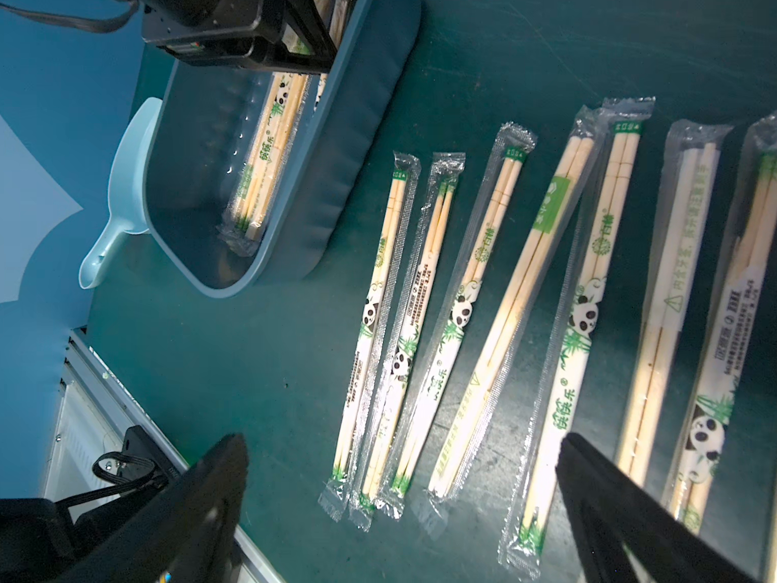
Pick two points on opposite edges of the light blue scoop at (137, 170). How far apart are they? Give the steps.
Physical size ≈ 17.8 cm
Edges: (111, 258), (160, 99)
Apparent size = sqrt((160 - 111)^2 + (258 - 99)^2) = 166 px
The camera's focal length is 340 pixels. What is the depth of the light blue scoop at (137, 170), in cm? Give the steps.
Distance from the camera = focal length * physical size / apparent size = 340 * 17.8 / 166 = 36.5 cm
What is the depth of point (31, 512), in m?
0.258
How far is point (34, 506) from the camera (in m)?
0.263
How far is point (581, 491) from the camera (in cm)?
8.5
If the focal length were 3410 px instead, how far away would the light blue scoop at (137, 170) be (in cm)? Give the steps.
Distance from the camera = focal length * physical size / apparent size = 3410 * 17.8 / 166 = 365.7 cm
